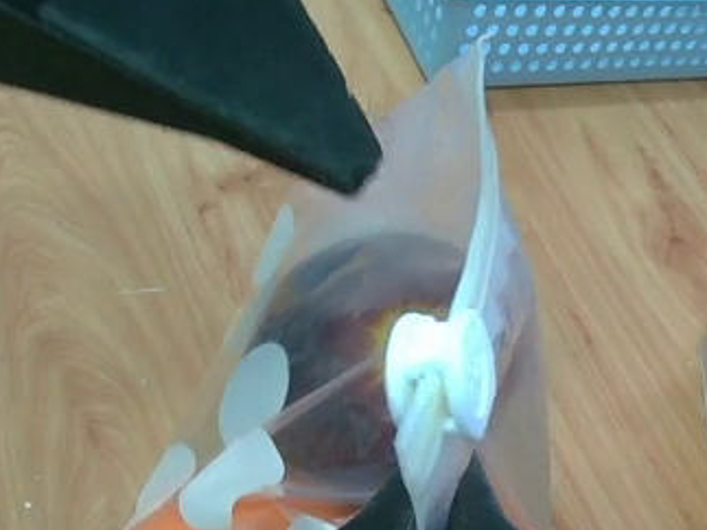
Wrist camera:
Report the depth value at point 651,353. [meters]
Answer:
0.491
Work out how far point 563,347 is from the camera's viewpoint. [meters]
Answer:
0.482
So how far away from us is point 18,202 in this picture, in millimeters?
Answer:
478
